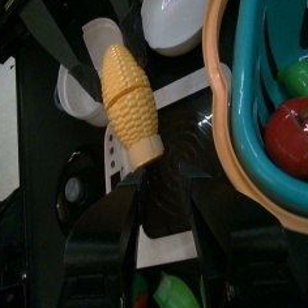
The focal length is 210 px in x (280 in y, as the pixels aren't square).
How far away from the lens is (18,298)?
0.320m

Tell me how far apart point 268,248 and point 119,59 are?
5.35 inches

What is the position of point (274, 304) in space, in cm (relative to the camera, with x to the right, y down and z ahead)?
(3.8, 3.5, 6.4)

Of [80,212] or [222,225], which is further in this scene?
[80,212]

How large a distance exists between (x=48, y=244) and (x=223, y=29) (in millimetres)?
370

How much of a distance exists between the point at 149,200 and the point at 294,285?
187mm

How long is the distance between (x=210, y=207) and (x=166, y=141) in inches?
6.61

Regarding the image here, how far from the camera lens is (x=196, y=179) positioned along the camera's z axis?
115mm

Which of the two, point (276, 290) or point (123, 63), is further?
point (123, 63)

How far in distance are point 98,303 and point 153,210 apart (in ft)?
0.583

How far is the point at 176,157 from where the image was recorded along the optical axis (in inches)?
9.78

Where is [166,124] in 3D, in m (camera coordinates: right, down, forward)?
(0.016, -0.028, 0.263)

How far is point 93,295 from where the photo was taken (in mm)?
68

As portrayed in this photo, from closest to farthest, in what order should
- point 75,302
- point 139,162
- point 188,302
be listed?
point 75,302
point 139,162
point 188,302

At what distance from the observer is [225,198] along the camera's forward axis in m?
0.092

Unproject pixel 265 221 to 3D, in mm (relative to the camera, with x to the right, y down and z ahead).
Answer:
(41, 19, 76)

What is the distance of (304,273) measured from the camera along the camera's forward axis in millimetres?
202

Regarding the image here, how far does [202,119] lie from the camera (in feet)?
0.799

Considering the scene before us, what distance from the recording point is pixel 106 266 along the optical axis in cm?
7.1

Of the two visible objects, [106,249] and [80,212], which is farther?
[80,212]

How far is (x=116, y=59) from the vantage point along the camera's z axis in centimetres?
15.9

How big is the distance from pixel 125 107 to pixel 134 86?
1.4 centimetres

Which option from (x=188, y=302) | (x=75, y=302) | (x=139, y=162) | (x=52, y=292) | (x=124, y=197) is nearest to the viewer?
(x=75, y=302)
